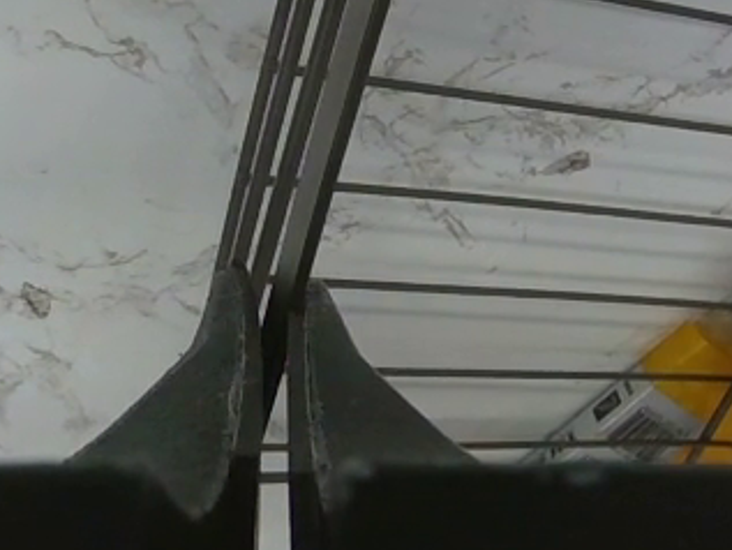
| front-most of the spot at (654, 368), the spot at (592, 160) | the spot at (592, 160) |
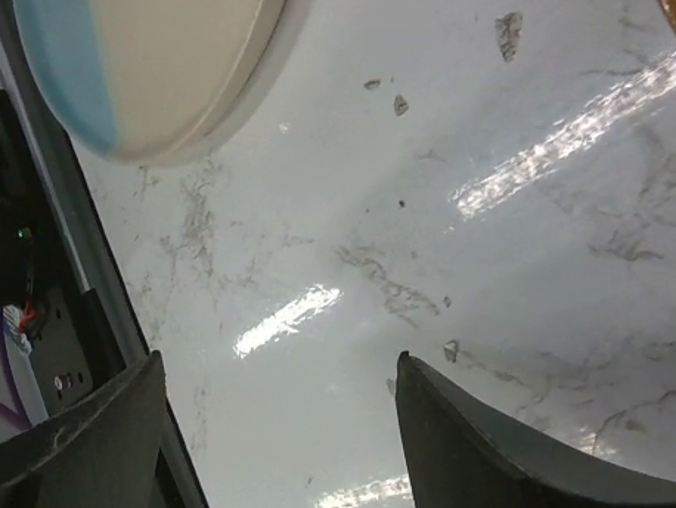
| front-most of the spot at (25, 229), the spot at (403, 282) | the spot at (403, 282) |
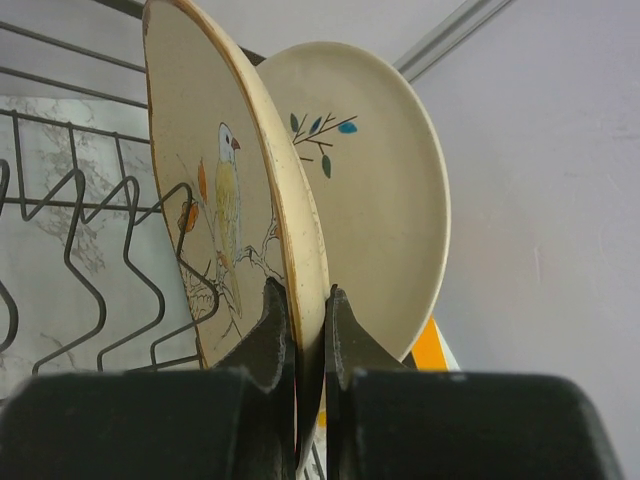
| front-most of the spot at (31, 231), the spot at (419, 321) | the spot at (419, 321) |
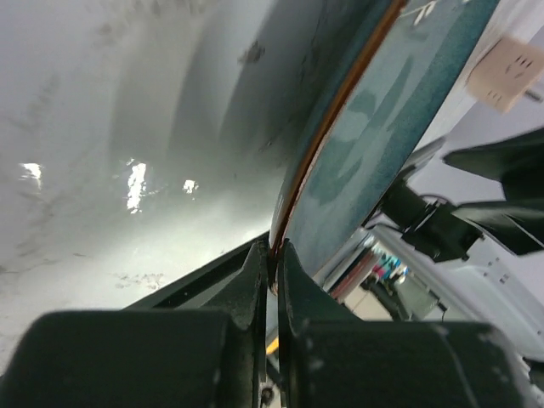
| front-most of the spot at (459, 55), the spot at (24, 117) | the spot at (24, 117) |
